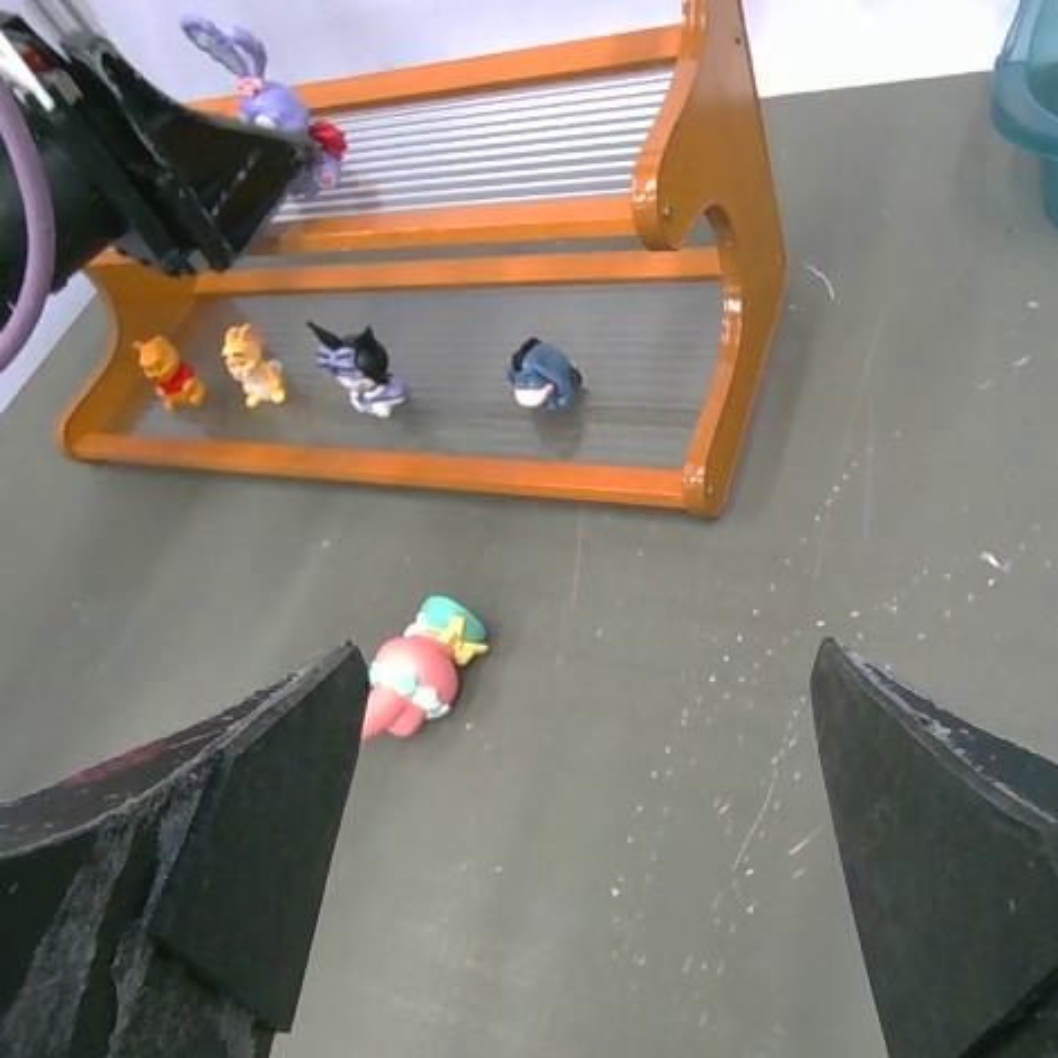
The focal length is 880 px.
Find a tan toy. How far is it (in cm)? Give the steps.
Position in the image: (263, 382)
Edge pixels: (232, 328), (272, 403)
Size in pixels = sqrt((272 - 232)^2 + (403 - 328)^2) = 85 px
Actual size ≈ 5.4 cm
Depth = focal length * actual size / size in pixels = 880 * 5.4 / 85 = 55.9 cm
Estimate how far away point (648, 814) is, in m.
0.377
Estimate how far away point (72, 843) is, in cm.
6.9
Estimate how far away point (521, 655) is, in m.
0.442
